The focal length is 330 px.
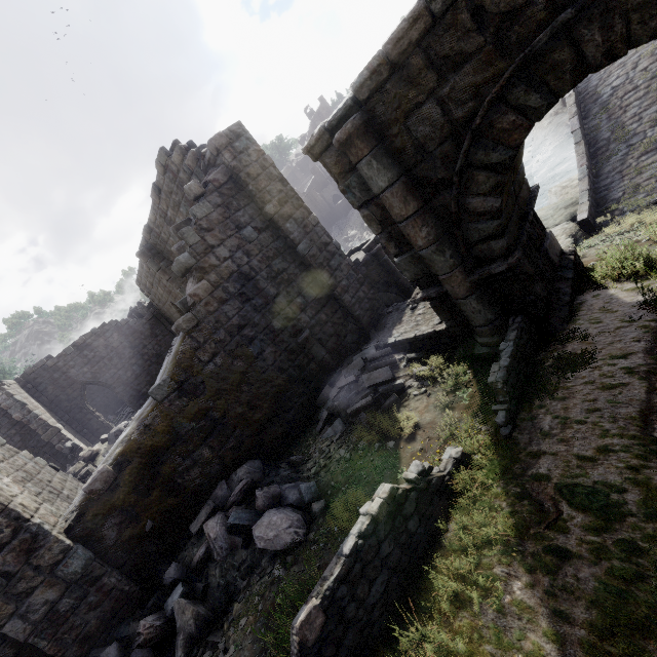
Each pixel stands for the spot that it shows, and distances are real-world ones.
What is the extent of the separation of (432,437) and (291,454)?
13.1ft

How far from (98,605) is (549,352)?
30.6 ft

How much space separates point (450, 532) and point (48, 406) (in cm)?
2603

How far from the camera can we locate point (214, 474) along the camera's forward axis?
7.82 m

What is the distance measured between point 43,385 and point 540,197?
108 feet

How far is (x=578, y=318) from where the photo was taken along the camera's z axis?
6078mm

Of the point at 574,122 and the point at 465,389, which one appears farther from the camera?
the point at 574,122

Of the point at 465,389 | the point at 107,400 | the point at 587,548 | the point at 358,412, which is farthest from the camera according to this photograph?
the point at 107,400

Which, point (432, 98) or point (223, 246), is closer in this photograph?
point (432, 98)

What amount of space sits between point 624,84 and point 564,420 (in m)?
16.2

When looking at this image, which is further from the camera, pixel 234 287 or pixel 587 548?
pixel 234 287

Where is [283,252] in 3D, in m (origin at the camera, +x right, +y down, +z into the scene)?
(-1.35, -2.32, 9.96)

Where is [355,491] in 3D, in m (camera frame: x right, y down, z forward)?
(0.49, 2.93, 5.92)

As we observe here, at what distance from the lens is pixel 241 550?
604cm

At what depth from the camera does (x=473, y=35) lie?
4094 millimetres

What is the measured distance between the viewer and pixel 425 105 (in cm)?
484

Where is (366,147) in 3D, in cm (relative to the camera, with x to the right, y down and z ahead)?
(63, -298, 540)

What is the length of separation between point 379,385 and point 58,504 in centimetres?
894

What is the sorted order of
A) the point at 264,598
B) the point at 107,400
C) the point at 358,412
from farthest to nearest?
the point at 107,400 → the point at 358,412 → the point at 264,598

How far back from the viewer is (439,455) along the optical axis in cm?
540

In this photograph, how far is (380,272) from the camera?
1202 cm

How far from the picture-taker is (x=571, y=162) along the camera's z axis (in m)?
19.9

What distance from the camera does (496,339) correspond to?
6.50 metres
